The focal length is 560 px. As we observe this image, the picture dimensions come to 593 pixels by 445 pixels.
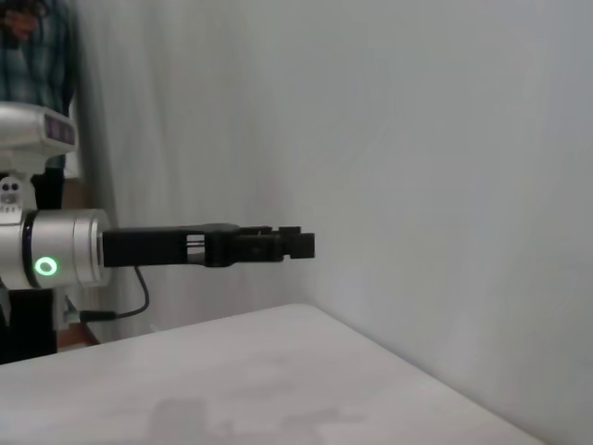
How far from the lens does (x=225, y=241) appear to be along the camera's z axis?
0.321 metres

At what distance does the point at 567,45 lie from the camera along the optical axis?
0.469m

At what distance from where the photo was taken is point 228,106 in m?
1.005

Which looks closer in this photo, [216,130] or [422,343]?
[422,343]

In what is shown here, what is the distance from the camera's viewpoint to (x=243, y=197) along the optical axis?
0.996 metres

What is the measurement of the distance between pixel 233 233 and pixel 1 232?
0.412ft

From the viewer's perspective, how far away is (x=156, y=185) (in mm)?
1375

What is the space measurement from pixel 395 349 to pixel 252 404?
0.208 metres

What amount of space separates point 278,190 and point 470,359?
41.3 cm

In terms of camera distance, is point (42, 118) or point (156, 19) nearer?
point (42, 118)

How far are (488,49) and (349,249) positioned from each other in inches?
12.53

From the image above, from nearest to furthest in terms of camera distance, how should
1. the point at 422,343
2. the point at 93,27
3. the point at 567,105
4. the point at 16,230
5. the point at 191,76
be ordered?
the point at 16,230
the point at 567,105
the point at 422,343
the point at 191,76
the point at 93,27

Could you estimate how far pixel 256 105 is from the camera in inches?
36.27

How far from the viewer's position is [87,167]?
1940 millimetres

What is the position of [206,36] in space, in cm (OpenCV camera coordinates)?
(-17.9, -34.7, 104.7)

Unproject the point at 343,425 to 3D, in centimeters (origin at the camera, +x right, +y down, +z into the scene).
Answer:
(3.9, 19.6, 54.8)

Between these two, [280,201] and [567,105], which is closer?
[567,105]

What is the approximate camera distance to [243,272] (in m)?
1.033

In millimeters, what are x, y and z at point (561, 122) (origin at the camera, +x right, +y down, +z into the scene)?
(220, -86, 482)

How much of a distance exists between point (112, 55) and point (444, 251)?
125.4cm

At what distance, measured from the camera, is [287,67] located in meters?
0.831

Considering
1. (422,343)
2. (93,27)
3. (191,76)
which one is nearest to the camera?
(422,343)

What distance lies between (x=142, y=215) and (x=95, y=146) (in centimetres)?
46.2
